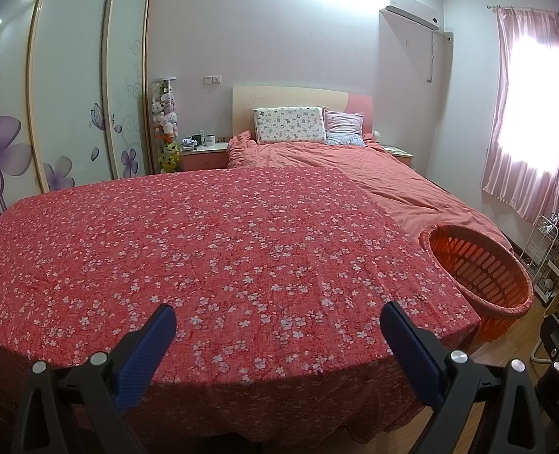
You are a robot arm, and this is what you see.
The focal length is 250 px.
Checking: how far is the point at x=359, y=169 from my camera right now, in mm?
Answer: 1626 mm
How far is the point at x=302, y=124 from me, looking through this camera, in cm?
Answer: 214.3 cm
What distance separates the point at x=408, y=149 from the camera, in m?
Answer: 2.718 m
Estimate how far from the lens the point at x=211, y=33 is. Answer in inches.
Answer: 69.1 in
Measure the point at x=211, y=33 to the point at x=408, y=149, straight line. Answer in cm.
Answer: 260.4 cm
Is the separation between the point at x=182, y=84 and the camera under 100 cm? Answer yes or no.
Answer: no
